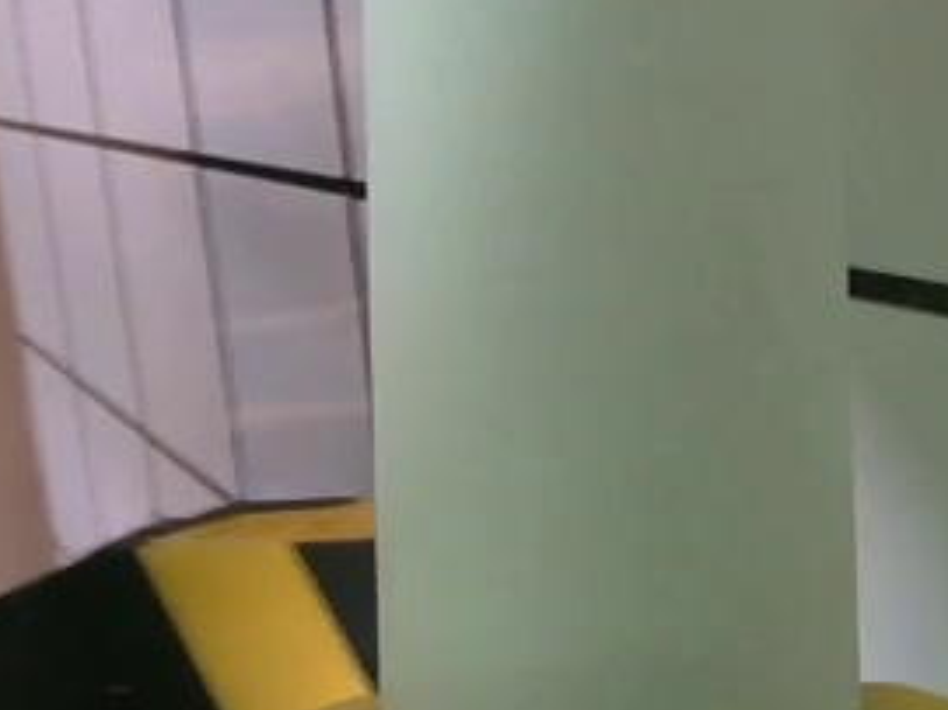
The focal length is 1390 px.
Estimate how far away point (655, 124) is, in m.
0.065
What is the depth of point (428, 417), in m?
0.068
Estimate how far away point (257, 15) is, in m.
0.316
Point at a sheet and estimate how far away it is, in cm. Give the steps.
Position in the image: (599, 61)
Edges: (371, 240), (843, 228)
Span in the image = √((843 − 371)² + (240 − 228)²) = 472 px
Actual span ≈ 2.4 cm
Distance = focal length × actual span ÷ span in the image = 1390 × 2.4 ÷ 472 = 7.1 cm
